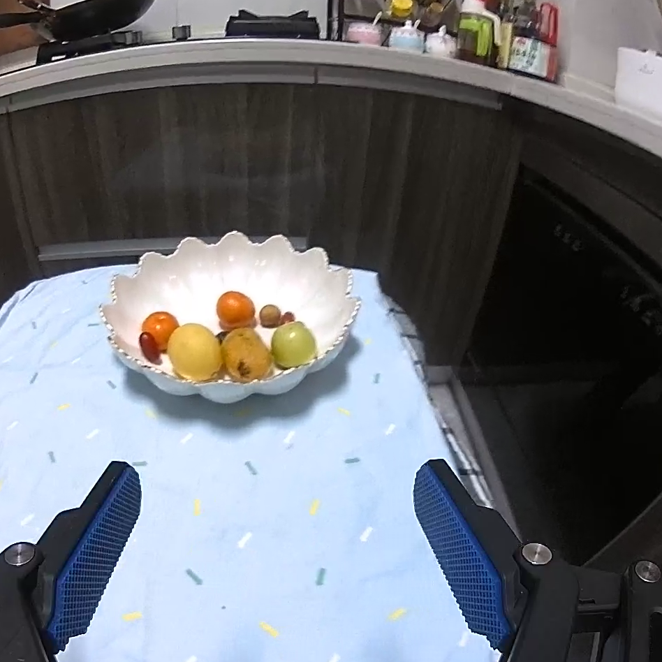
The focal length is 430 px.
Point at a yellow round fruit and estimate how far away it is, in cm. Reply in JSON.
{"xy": [194, 350], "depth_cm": 41.9}
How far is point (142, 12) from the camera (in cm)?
76.7
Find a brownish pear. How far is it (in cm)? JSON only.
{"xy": [246, 354], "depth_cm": 42.8}
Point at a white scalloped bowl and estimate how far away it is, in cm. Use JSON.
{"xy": [166, 288], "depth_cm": 54.4}
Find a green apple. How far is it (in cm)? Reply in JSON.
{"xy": [293, 345], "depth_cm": 44.2}
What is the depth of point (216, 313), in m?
0.505
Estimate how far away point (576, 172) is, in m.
0.510
